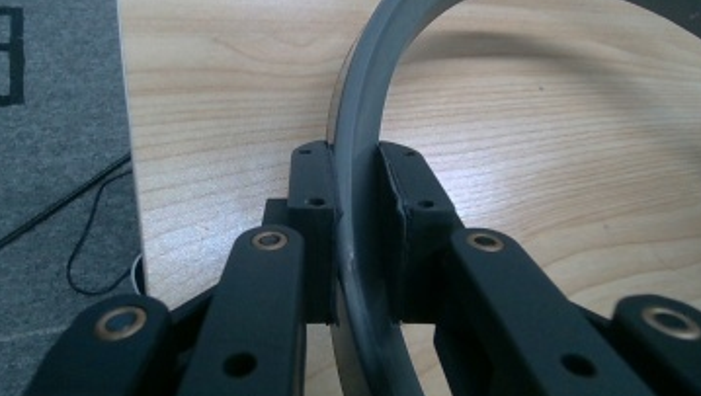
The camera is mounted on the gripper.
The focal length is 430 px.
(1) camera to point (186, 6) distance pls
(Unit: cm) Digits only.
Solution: 15.8
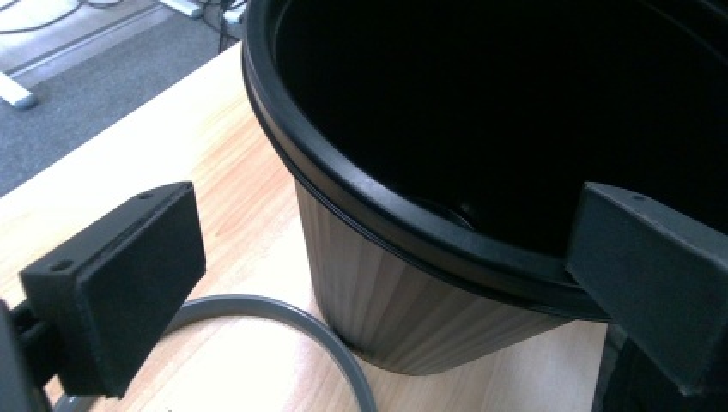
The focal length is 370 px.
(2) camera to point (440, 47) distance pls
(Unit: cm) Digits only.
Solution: 26.8
